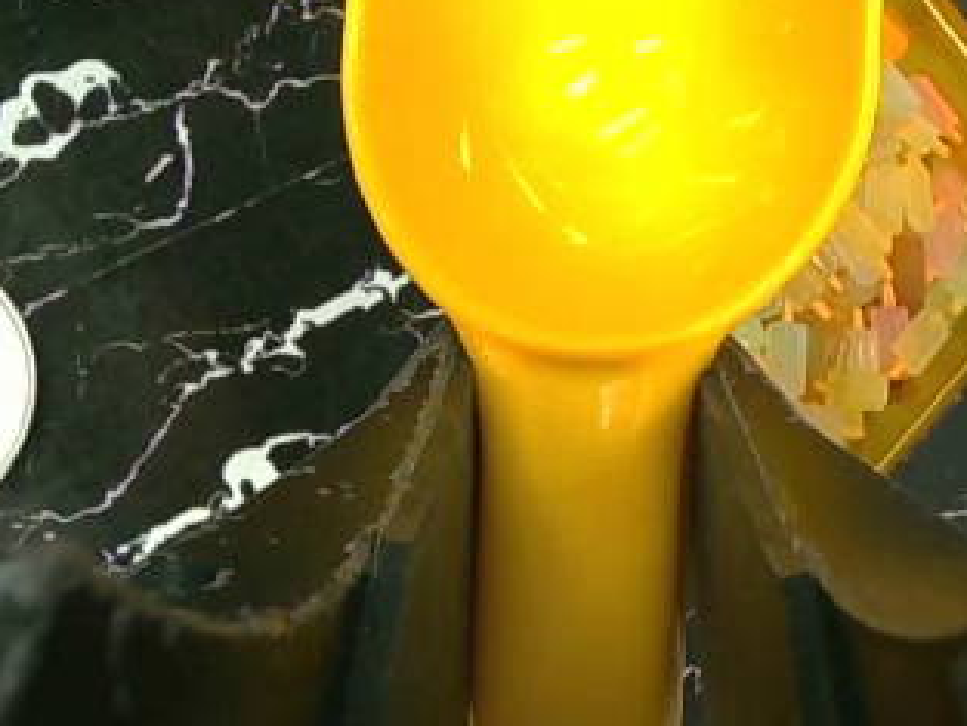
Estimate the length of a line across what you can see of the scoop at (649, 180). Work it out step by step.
Real size ≈ 5.1 cm
Edge pixels: (358, 169), (849, 189)
Size in the image = sqrt((849 - 358)^2 + (189 - 169)^2) = 491 px
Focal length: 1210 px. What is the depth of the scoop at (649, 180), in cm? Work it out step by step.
Depth = focal length * real size / size in the image = 1210 * 5.1 / 491 = 12.6 cm
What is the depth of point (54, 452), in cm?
34.2
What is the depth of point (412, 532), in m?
0.09
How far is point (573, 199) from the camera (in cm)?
13.2
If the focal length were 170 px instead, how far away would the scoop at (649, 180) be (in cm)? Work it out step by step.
Depth = focal length * real size / size in the image = 170 * 5.1 / 491 = 1.8 cm
